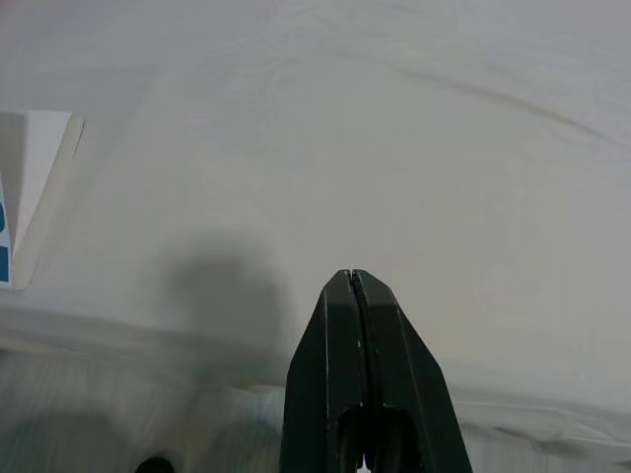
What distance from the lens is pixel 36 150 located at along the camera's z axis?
0.32 m

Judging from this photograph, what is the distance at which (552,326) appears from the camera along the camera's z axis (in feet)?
0.81

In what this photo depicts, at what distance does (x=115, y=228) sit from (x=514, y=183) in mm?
292

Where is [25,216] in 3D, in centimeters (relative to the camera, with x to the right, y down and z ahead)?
(-21.8, -1.3, 30.0)

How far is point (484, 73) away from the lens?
0.32 metres

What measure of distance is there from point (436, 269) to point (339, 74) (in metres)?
0.18

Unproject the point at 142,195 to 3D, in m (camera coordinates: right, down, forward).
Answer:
(-0.133, -0.029, 0.307)

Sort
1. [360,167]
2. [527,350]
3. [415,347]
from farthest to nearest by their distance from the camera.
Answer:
1. [360,167]
2. [527,350]
3. [415,347]

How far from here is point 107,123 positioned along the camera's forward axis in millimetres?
334

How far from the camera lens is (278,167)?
0.30m

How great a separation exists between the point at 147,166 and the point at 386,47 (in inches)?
8.61

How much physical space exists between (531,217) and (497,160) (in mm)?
48

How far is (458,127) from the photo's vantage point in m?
0.30

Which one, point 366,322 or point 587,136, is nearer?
point 366,322

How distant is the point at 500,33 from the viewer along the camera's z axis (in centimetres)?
33.4

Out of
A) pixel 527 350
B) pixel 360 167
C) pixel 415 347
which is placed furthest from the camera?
pixel 360 167

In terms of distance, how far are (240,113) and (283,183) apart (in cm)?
7.6

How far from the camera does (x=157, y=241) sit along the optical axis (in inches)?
11.57

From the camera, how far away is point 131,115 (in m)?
0.34

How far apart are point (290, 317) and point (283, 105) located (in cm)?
16.8

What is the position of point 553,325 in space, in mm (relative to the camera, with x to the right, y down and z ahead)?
(146, 57, 248)
